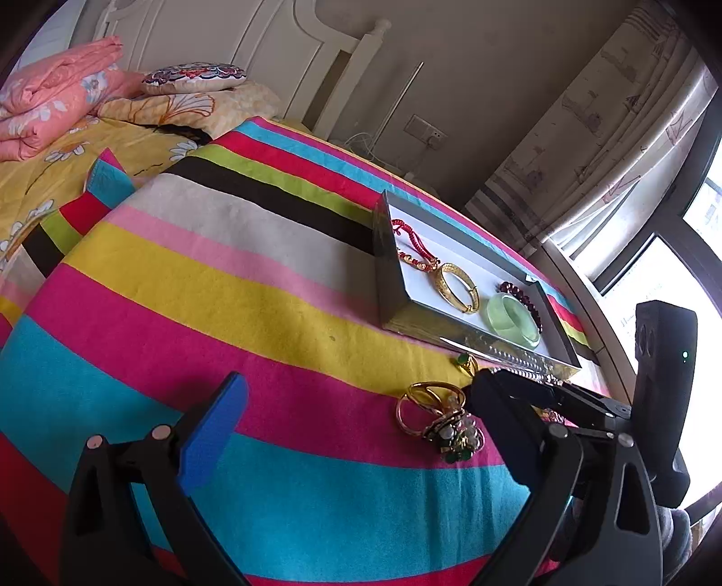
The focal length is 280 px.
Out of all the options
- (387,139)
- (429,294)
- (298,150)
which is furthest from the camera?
(387,139)

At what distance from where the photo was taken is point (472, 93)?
0.84 m

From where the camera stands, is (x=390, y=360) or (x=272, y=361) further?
(x=390, y=360)

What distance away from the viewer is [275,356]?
13.8 cm

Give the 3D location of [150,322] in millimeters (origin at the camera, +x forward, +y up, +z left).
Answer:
(112, -13, 107)

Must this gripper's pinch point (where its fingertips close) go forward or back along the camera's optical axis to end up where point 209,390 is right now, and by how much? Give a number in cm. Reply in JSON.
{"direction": "back", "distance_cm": 2.1}

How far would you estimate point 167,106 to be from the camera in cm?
50.3

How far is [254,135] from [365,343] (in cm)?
32.5

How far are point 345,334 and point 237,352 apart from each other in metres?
0.07

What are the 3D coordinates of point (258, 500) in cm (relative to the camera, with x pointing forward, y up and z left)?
(8.7, -8.5, 4.2)

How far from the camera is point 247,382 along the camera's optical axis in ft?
0.40

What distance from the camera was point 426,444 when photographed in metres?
0.14

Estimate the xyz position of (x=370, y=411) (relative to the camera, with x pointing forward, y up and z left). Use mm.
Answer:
(143, -63, -6)

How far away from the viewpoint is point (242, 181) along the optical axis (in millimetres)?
229

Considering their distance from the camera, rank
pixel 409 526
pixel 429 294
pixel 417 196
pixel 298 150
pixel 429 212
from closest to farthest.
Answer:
pixel 409 526 → pixel 429 294 → pixel 429 212 → pixel 298 150 → pixel 417 196

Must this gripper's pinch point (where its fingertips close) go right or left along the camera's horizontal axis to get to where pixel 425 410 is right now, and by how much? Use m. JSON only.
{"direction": "right", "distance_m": 0.041}

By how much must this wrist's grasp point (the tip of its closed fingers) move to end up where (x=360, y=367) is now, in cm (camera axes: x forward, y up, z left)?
(3.0, -0.7, -0.1)

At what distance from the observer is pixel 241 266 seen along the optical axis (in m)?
0.17

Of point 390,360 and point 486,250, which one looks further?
point 486,250

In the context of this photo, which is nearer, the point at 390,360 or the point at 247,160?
the point at 390,360

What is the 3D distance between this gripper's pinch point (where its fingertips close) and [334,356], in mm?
30

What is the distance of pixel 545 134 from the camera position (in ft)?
2.30

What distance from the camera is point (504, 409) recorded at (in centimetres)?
8.3

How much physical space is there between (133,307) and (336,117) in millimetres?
1077

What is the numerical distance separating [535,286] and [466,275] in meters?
0.19

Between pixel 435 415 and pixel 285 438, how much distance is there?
96mm

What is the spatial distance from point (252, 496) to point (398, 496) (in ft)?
0.24
